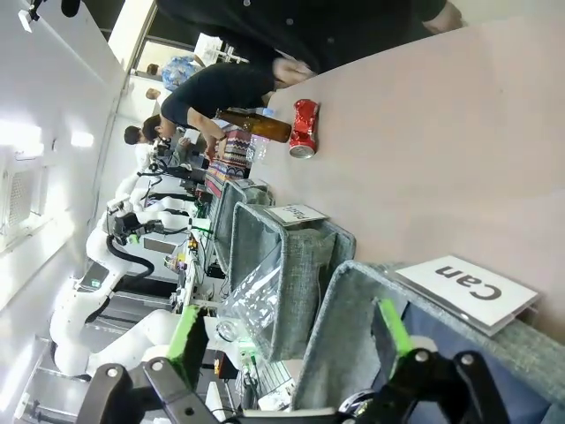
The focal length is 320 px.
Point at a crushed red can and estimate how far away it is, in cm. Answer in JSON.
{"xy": [303, 136], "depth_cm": 62.5}
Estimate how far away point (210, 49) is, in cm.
431.0
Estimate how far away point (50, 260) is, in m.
3.39
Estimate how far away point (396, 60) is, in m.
0.43
